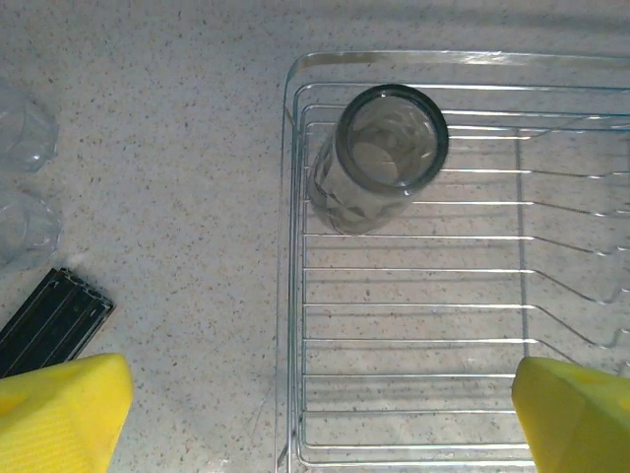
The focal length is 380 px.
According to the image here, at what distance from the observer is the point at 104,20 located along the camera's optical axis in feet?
1.214

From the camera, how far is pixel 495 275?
0.362 meters

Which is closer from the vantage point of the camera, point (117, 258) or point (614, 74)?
point (117, 258)

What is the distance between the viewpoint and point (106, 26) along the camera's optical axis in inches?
14.55

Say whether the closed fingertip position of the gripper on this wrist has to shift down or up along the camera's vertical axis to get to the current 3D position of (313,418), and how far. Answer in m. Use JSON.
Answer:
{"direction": "down", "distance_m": 0.130}

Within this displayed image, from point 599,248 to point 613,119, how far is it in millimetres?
131

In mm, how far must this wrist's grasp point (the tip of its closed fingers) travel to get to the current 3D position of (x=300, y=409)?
279

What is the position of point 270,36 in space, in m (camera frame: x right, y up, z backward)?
(-0.044, 0.196, -0.375)

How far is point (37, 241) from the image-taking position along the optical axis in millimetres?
342

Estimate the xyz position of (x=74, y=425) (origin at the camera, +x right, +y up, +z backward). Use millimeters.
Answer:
(-47, -37, -74)

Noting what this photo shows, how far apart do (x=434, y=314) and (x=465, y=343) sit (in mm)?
39

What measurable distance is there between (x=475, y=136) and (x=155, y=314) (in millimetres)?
347

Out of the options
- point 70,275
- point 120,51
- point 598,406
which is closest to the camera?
point 598,406

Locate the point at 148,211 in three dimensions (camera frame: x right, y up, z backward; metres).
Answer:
(-0.155, 0.023, -0.355)

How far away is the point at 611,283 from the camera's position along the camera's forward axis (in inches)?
14.39

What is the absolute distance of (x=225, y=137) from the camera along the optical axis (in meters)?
0.364

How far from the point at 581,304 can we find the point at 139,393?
1.374 feet

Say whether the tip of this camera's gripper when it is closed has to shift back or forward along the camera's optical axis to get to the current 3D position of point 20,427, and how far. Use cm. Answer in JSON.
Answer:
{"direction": "back", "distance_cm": 3.2}

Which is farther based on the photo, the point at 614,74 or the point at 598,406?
the point at 614,74

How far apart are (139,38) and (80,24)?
59 millimetres

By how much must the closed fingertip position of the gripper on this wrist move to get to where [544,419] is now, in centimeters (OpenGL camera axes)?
(4.8, -0.5, 1.2)

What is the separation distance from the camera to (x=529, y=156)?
0.374 m

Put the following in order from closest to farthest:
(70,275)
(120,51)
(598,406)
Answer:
1. (598,406)
2. (70,275)
3. (120,51)

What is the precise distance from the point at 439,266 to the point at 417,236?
0.113 ft

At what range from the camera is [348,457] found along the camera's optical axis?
341 millimetres

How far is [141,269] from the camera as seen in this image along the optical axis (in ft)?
1.147
